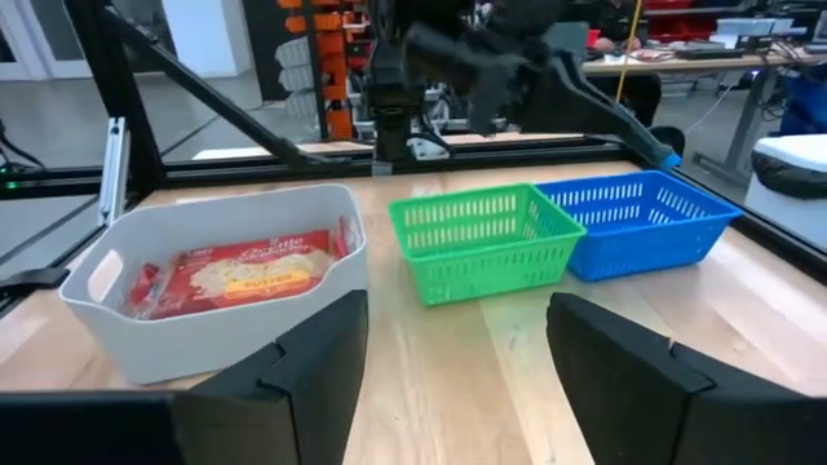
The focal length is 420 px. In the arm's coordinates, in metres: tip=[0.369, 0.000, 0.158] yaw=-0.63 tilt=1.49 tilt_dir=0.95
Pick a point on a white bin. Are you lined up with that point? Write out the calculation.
White bin: pixel (219, 289)
Where the gripper would land if lowered vertically: below the image
Error right in the image ≈ -0.163 m
Error up in the image ≈ 0.167 m
Image right, in the arm's axes = (cos(yaw), sin(yaw)) = (cos(-0.63), sin(-0.63)) = (0.808, -0.589)
Image up, in the arm's axes = (-sin(yaw), cos(yaw)) = (0.589, 0.808)
Move = error right × image right + error up × image up = -0.163 × (0.808, -0.589) + 0.167 × (0.589, 0.808) = (-0.033, 0.231) m
New position = tip + move = (0.369, 0.000) + (-0.033, 0.231) = (0.336, 0.231) m
Distance to move = √((-0.033)² + 0.231²) = 0.233 m
Lined up (within 0.02 m)? 0.233 ≥ 0.02, so no
